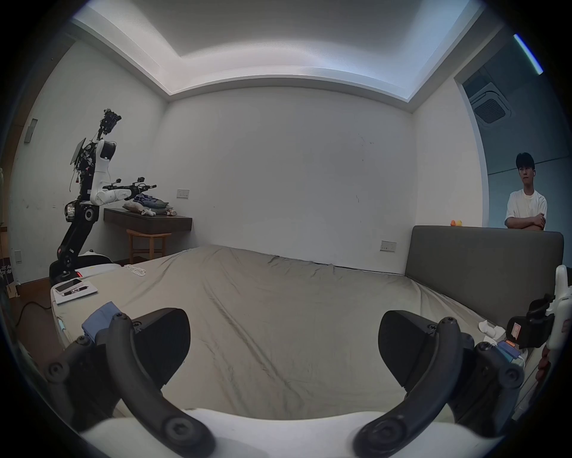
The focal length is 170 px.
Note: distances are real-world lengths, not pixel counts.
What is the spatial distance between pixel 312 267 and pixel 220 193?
3.603 feet

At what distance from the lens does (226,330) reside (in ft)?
1.404

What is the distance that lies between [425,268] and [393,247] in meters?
0.396

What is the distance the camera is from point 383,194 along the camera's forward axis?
1407mm

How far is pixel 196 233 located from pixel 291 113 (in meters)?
1.565

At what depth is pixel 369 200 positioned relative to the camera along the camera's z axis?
4.674 ft

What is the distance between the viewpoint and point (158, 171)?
64.10 inches

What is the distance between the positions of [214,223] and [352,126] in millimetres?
1688

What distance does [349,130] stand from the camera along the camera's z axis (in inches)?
55.59

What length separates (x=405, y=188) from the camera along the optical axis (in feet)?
4.520

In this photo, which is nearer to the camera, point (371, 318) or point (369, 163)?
point (371, 318)

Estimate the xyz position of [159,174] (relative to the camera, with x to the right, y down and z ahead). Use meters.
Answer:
(-1.545, -0.671, 1.627)

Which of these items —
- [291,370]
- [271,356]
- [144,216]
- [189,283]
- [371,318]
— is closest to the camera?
[291,370]

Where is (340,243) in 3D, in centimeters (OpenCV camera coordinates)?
(48.2, 12.0, 146.6)

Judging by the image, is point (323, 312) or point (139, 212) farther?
point (139, 212)

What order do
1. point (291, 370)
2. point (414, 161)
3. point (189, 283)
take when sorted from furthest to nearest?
point (414, 161)
point (189, 283)
point (291, 370)

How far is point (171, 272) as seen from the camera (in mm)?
725

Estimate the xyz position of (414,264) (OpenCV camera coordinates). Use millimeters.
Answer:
(1166, 314, 1229)

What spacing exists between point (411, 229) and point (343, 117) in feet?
4.303

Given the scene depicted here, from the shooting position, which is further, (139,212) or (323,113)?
(323,113)

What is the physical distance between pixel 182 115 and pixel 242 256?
195.6 centimetres

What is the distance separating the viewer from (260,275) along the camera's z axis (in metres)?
0.969

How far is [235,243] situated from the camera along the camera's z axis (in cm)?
155.8
